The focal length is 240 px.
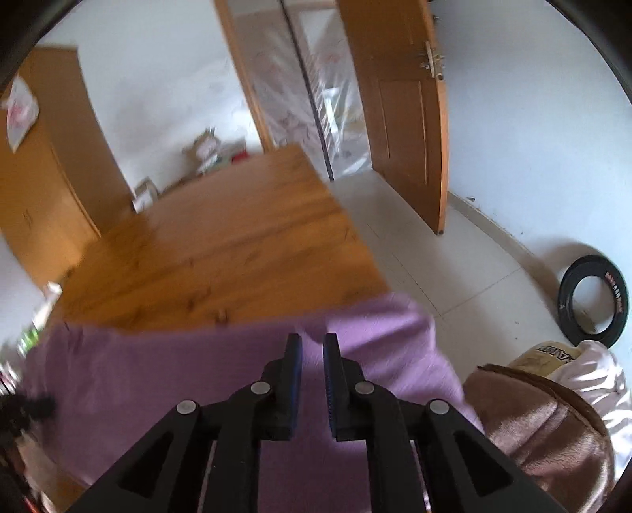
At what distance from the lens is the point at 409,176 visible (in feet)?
4.22

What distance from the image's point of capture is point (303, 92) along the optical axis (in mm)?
1389

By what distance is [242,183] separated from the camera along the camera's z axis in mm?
402

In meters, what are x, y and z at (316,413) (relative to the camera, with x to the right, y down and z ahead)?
(0.001, 0.071, 0.110)

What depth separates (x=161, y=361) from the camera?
0.15 meters

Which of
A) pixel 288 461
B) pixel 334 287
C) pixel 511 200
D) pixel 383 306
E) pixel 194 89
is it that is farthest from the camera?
pixel 194 89

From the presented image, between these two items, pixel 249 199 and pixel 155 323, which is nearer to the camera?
pixel 155 323

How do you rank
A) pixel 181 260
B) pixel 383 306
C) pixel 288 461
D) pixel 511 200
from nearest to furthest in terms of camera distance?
1. pixel 288 461
2. pixel 383 306
3. pixel 181 260
4. pixel 511 200

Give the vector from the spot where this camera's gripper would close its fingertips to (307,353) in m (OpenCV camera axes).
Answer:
(-0.004, 0.008, 0.006)

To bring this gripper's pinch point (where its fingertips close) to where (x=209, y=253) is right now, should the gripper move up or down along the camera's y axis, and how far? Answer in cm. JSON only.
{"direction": "up", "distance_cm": 6.2}

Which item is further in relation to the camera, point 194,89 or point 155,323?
point 194,89

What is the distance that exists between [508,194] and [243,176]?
116.8cm

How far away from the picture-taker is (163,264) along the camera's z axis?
0.28m

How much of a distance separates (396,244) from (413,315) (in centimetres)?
113.5

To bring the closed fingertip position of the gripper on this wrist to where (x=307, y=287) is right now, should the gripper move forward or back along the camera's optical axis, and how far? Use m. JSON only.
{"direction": "forward", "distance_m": 0.058}

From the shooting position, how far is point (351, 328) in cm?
14.1

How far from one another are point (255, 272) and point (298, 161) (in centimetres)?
29.0

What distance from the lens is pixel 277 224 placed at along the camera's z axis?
26.4 cm

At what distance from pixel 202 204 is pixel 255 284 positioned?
0.880ft

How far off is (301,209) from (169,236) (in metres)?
0.22

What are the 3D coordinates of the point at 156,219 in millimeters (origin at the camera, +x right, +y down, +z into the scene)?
(-328, -117, 421)

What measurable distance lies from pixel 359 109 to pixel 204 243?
1.88m

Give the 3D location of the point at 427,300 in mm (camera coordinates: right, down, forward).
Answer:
(471, 104, 924)

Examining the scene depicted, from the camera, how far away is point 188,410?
60mm

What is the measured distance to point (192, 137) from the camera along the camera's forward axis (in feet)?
3.85

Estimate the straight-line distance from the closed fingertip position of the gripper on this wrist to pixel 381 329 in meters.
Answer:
0.04

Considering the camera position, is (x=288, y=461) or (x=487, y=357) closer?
(x=288, y=461)
